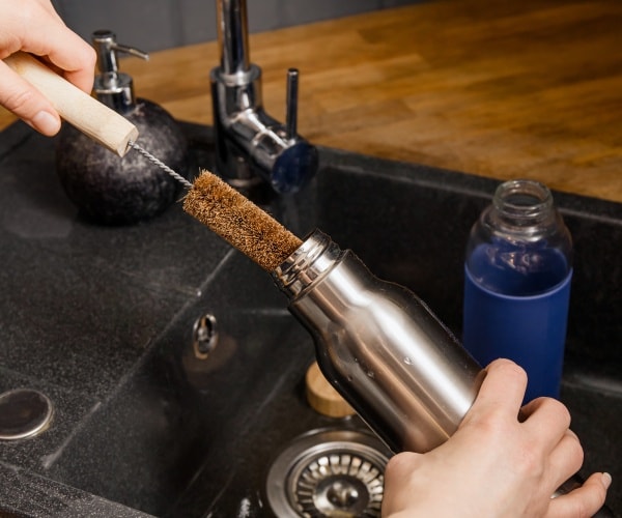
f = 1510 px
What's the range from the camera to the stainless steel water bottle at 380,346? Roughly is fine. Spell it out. Nine hundred thirty-three millimetres.
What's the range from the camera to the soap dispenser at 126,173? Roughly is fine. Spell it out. One thousand one hundred fifty-two millimetres.
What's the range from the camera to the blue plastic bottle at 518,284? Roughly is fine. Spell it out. One thousand one hundred fourteen millimetres.
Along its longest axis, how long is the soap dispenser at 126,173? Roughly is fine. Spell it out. One hundred forty-six millimetres.
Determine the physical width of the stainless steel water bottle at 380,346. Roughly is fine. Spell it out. Seventy-five millimetres.
